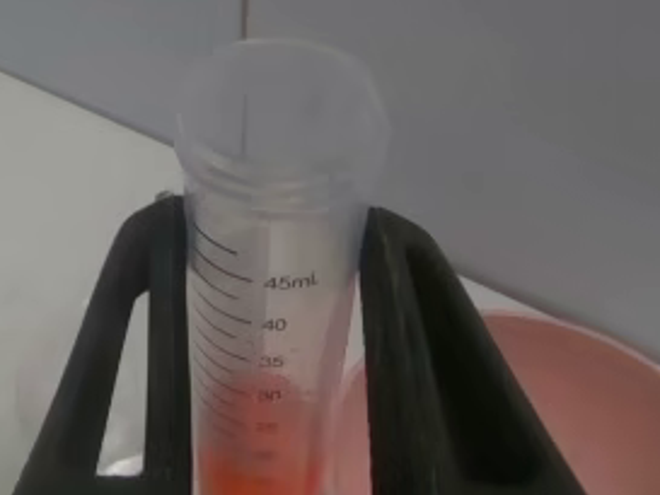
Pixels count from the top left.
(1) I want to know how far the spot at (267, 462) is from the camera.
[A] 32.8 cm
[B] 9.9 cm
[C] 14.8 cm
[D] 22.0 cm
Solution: C
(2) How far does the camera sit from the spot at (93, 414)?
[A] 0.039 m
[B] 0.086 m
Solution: B
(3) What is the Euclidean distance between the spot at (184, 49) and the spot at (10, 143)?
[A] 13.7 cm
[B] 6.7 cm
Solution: A
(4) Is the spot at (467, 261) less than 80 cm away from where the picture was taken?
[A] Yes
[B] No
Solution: A
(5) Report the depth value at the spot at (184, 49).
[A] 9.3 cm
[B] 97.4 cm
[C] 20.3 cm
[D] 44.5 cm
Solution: D
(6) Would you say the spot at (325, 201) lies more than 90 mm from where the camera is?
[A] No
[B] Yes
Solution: B
